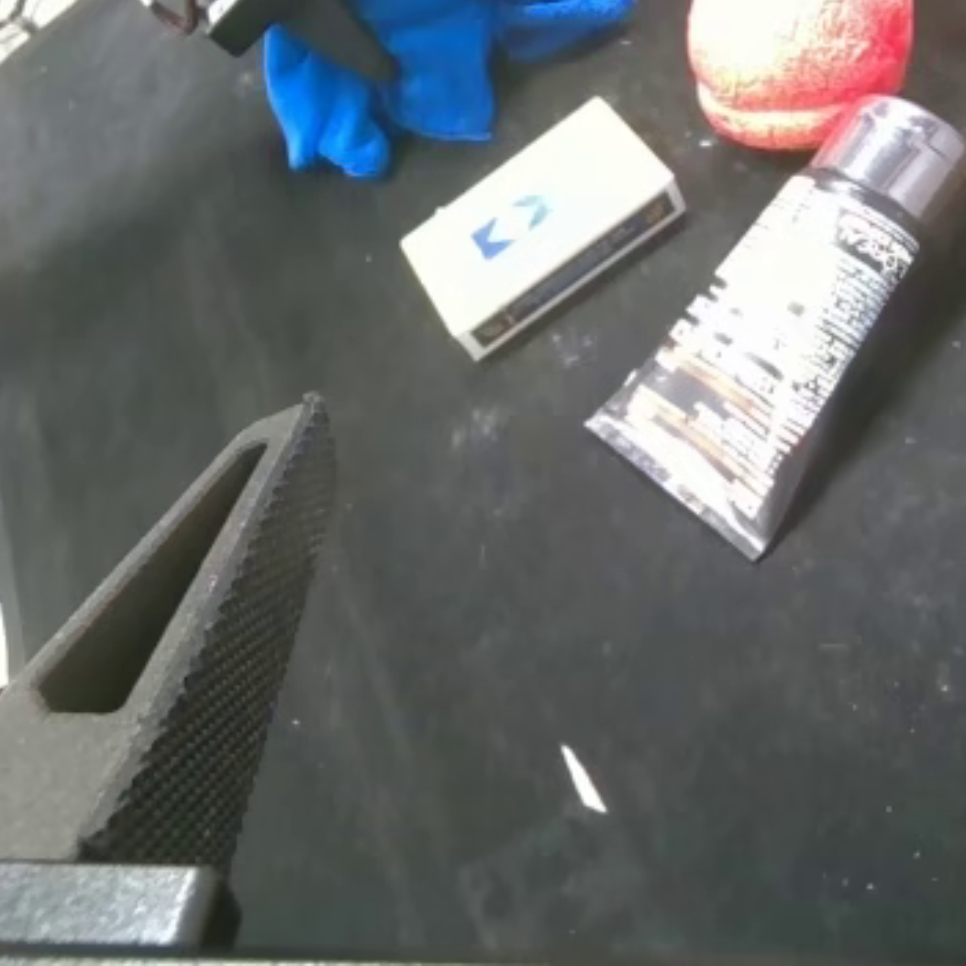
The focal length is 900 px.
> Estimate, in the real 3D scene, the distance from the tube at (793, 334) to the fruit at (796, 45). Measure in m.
The 3D distance between the tube and the fruit comes to 0.093 metres.
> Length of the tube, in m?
Lengthwise, the tube comes in at around 0.129 metres.
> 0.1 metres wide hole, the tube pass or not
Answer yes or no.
yes
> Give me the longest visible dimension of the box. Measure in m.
In real life, the box is about 0.098 metres long.
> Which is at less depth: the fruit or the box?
Between the fruit and the box, the lens is nearest to the fruit.
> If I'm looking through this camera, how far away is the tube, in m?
From the viewpoint of this photo, the tube is 0.253 metres away.
